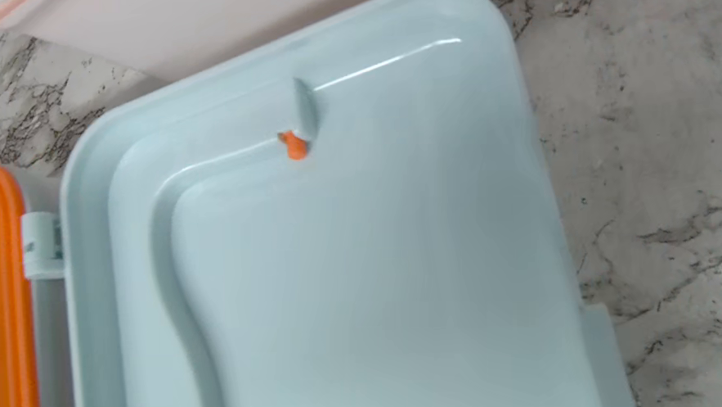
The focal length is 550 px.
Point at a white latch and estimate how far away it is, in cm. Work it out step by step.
Location: (38, 224)
Edge pixels: (40, 212), (44, 279)
Size in pixels = √((44 - 40)² + (279 - 212)²) = 67 px
Real size ≈ 2.2 cm
Distance = focal length · real size / size in pixels = 550 · 2.2 / 67 = 18.1 cm
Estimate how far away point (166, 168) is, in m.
0.19
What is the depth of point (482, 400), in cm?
15.3
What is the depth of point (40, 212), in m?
0.20
